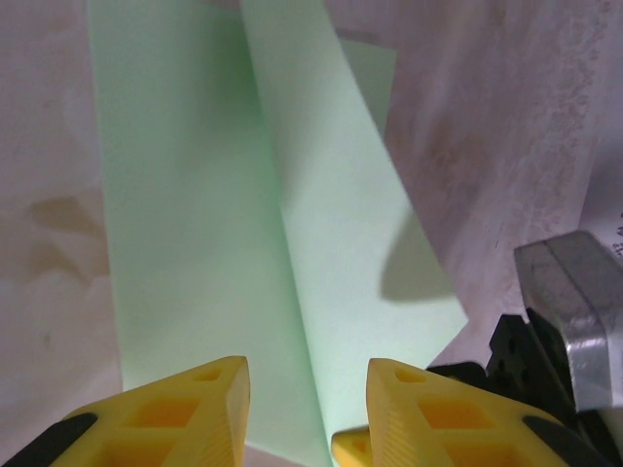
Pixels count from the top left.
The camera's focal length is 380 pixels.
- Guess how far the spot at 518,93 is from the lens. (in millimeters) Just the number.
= 251
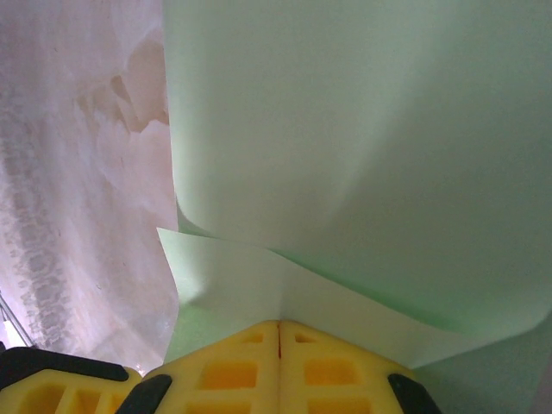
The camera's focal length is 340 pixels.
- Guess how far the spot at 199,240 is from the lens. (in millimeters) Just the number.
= 107
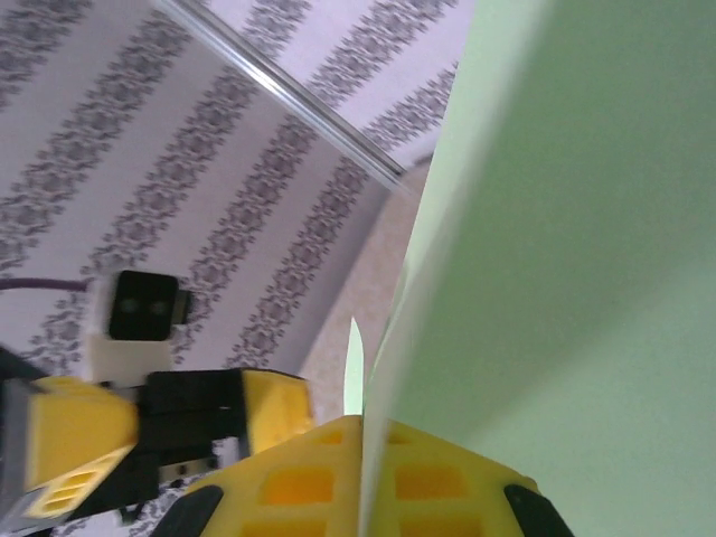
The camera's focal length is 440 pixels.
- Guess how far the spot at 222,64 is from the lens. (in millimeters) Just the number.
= 784
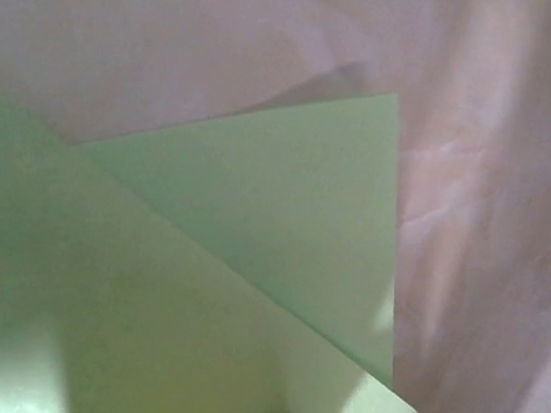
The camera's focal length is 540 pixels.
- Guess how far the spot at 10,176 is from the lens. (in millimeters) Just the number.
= 58
